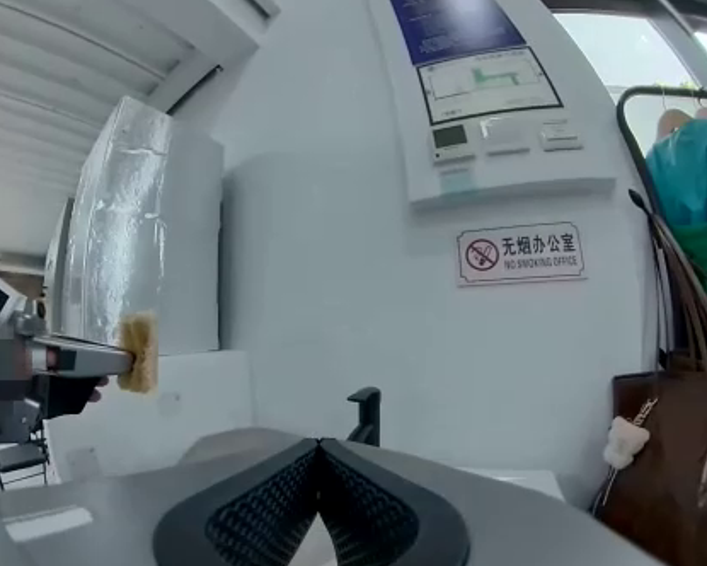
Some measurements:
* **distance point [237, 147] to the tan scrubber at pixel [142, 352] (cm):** 88.9
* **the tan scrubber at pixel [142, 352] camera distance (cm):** 20.1
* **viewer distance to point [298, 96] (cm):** 76.7
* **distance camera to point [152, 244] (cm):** 51.6
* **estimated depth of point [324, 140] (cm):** 69.1
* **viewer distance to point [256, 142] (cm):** 80.9
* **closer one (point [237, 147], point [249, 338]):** point [249, 338]
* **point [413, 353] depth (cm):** 51.9
